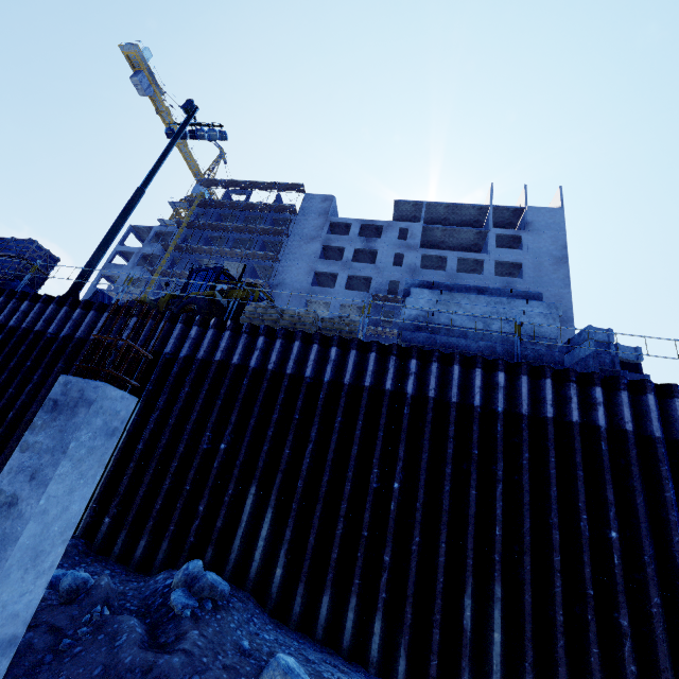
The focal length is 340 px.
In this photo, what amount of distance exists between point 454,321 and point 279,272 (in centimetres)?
3397

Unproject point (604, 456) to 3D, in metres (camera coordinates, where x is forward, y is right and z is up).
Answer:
(6.85, 5.34, -2.36)

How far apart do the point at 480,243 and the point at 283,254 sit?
24389mm

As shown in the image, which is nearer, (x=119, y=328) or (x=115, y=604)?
(x=115, y=604)

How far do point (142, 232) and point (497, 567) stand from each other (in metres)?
56.3

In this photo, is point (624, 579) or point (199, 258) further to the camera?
point (199, 258)

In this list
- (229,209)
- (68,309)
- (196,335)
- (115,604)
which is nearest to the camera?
(115,604)

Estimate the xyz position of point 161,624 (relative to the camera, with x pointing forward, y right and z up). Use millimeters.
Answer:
(5039, -2638, -4228)

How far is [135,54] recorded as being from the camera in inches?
1935

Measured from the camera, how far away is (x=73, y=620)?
473 cm

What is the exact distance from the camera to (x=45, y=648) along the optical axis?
4301mm

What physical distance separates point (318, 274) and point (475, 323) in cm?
3410

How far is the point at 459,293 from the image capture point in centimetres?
980

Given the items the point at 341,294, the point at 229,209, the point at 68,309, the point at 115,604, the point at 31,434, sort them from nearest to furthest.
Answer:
1. the point at 31,434
2. the point at 115,604
3. the point at 68,309
4. the point at 341,294
5. the point at 229,209

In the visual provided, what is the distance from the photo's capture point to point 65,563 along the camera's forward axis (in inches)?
255

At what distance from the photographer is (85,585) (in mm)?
5238

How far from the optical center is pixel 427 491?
700 centimetres

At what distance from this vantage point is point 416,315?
961 centimetres

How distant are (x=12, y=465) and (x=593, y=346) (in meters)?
10.9

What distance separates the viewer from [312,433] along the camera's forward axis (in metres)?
7.75

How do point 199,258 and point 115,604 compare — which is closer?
point 115,604

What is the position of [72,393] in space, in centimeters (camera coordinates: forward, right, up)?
(384, -302, -61)

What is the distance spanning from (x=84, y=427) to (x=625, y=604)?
28.6 ft
